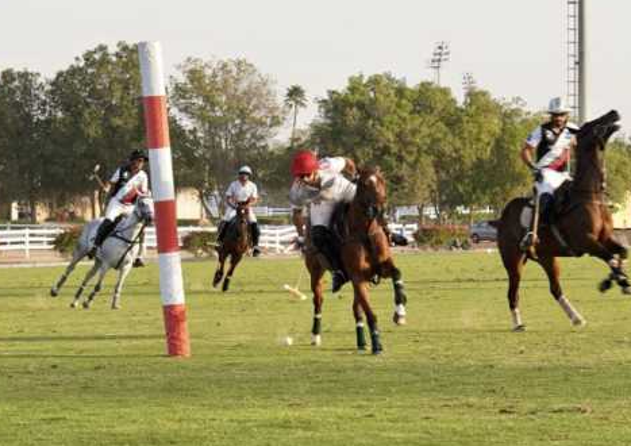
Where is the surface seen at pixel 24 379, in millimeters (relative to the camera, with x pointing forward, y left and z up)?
(14852, 2562, -1376)

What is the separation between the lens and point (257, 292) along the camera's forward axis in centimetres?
3173

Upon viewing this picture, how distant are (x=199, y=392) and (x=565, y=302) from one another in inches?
332

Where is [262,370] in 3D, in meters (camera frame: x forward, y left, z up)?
(15.26, 0.48, -1.34)

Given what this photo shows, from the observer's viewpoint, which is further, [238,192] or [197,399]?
[238,192]

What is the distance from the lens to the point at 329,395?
515 inches

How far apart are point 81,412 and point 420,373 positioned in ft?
12.0

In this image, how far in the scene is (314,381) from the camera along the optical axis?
46.5 feet

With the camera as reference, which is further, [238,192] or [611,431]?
[238,192]

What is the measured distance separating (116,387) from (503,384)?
318 centimetres

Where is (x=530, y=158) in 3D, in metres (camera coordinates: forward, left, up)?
(21.17, -2.70, 0.81)

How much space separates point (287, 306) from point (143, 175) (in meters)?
3.28

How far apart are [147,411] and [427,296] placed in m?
17.3

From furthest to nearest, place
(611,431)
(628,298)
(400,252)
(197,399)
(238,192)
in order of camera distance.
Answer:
(400,252) > (238,192) > (628,298) > (197,399) > (611,431)

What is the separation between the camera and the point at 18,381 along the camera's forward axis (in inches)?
575

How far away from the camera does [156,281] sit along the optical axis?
37725 mm

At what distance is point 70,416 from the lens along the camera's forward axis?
11916 mm

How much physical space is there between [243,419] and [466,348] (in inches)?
247

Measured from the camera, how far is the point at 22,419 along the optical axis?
11798 mm

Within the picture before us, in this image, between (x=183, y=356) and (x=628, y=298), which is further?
(x=628, y=298)

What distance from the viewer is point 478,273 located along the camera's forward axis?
40245 mm

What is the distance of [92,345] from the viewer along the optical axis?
742 inches

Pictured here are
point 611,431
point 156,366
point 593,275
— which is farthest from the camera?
point 593,275
